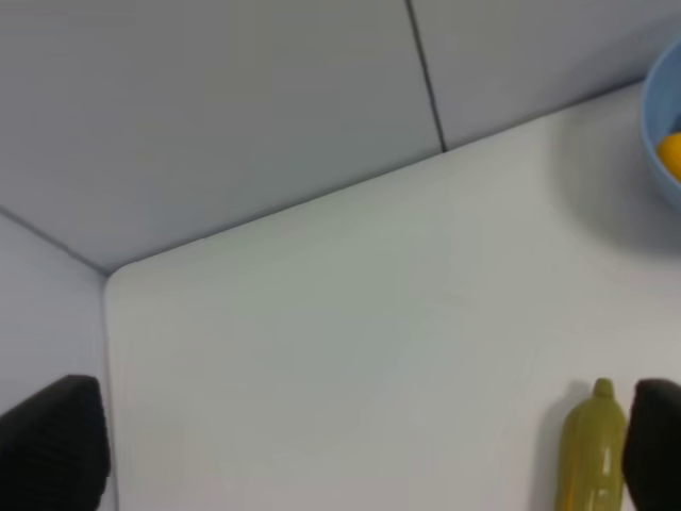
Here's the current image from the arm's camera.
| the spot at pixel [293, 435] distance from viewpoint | 0.58 meters |
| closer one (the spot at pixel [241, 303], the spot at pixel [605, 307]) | The spot at pixel [605, 307] |
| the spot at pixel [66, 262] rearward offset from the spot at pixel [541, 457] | 0.15 meters |
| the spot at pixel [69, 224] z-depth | 0.64 meters |
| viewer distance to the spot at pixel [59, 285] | 0.65 meters |
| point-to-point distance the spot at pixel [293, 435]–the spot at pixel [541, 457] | 0.21 meters |
